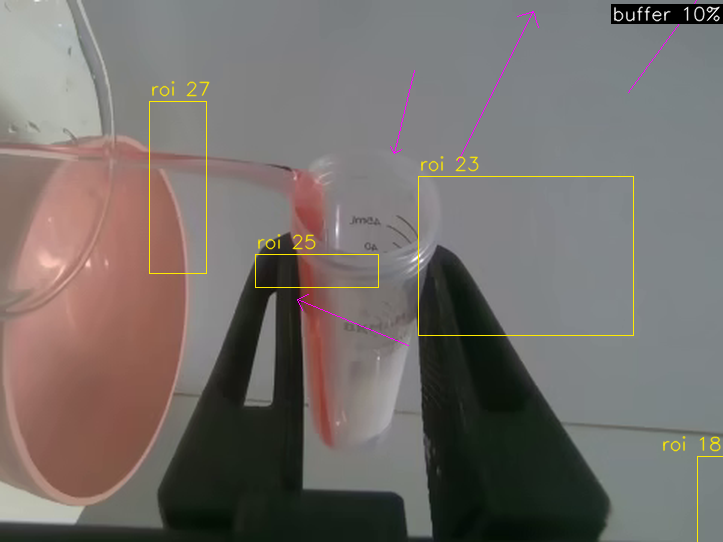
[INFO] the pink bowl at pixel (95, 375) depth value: 0.240 metres
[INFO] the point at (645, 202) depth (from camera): 0.312 metres
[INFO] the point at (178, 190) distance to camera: 0.312 metres
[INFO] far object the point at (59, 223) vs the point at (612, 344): the point at (612, 344)
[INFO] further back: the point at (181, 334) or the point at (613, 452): the point at (613, 452)
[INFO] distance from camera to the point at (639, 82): 0.278 metres
